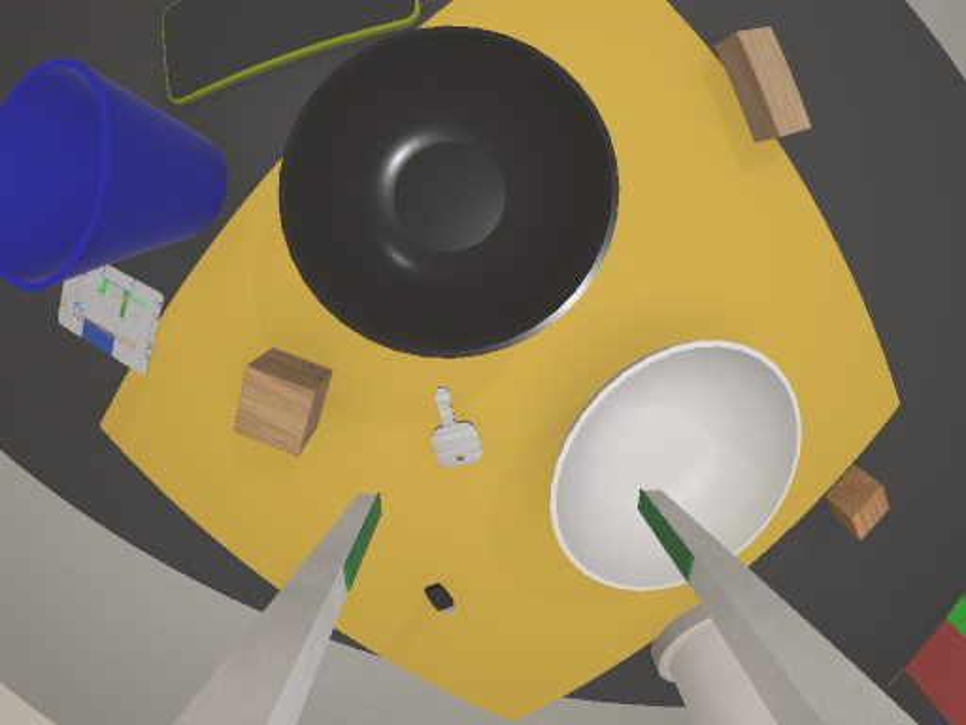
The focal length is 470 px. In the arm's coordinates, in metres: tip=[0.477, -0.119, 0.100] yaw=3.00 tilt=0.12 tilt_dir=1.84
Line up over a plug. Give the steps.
Plug: pixel (440, 599)
Spot straight below the gripper: (487, 388)
Gap right in the image ≈ -0.032 m
Gap up in the image ≈ -0.145 m
Image right, in the arm's axes = (cos(yaw), sin(yaw)) = (cos(3.00), sin(3.00)) = (-0.990, 0.141)
Image up, in the arm's axes = (-sin(yaw), cos(yaw)) = (-0.141, -0.990)
Move = gap right × image right + gap up × image up = -0.032 × (-0.990, 0.141) + (-0.145) × (-0.141, -0.990) = (0.052, 0.139) m
Target = tip + move = (0.477, -0.119) + (0.052, 0.139) = (0.529, 0.020) m
Length of the move = √(0.052² + 0.139²) = 0.148 m
Already lined up (within 0.02 m)? 0.148 ≥ 0.02, so no
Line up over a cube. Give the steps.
Cube: pixel (282, 401)
Spot straight below the gripper: (487, 388)
Gap right in the image ≈ -0.099 m
Gap up in the image ≈ 0.008 m, ignoring height (the point only appears below the landing spot because of the viewpoint)
Image right, in the arm's axes = (cos(yaw), sin(yaw)) = (cos(3.00), sin(3.00)) = (-0.990, 0.141)
Image up, in the arm's axes = (-sin(yaw), cos(yaw)) = (-0.141, -0.990)
Move = gap right × image right + gap up × image up = -0.099 × (-0.990, 0.141) + 0.008 × (-0.141, -0.990) = (0.097, -0.022) m
Target = tip + move = (0.477, -0.119) + (0.097, -0.022) = (0.574, -0.141) m
Length of the move = √(0.097² + (-0.022)²) = 0.099 m
Already lined up (within 0.02 m)? 0.099 ≥ 0.02, so no
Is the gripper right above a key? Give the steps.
Key: pixel (453, 435)
Spot straight below the gripper: (487, 388)
Gap right in the image ≈ -0.019 m
Gap up in the image ≈ -0.025 m
Image right, in the arm's axes = (cos(yaw), sin(yaw)) = (cos(3.00), sin(3.00)) = (-0.990, 0.141)
Image up, in the arm's axes = (-sin(yaw), cos(yaw)) = (-0.141, -0.990)
Move = gap right × image right + gap up × image up = -0.019 × (-0.990, 0.141) + (-0.025) × (-0.141, -0.990) = (0.022, 0.022) m
Target = tip + move = (0.477, -0.119) + (0.022, 0.022) = (0.499, -0.097) m
Length of the move = √(0.022² + 0.022²) = 0.031 m
Lined up (within 0.02 m)? 0.031 ≥ 0.02, so no
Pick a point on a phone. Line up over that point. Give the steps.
Phone: pixel (263, 36)
Spot straight below the gripper: (487, 388)
Gap right in the image ≈ -0.116 m
Gap up in the image ≈ 0.193 m
Image right, in the arm's axes = (cos(yaw), sin(yaw)) = (cos(3.00), sin(3.00)) = (-0.990, 0.141)
Image up, in the arm's axes = (-sin(yaw), cos(yaw)) = (-0.141, -0.990)
Move = gap right × image right + gap up × image up = -0.116 × (-0.990, 0.141) + 0.193 × (-0.141, -0.990) = (0.088, -0.207) m
Target = tip + move = (0.477, -0.119) + (0.088, -0.207) = (0.565, -0.326) m
Length of the move = √(0.088² + (-0.207)²) = 0.225 m
Already lined up (within 0.02 m)? 0.225 ≥ 0.02, so no
